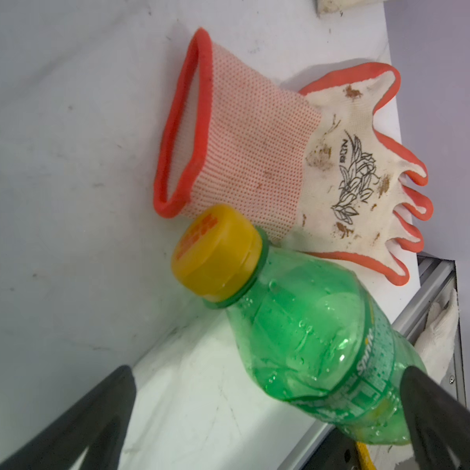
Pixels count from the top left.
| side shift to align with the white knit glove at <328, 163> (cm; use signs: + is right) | 3.5 |
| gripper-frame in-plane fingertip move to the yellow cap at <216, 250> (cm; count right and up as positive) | -1.6, 4.6 |
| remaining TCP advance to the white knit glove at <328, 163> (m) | 0.089 |
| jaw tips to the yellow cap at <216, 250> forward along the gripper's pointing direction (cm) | 1.0 |
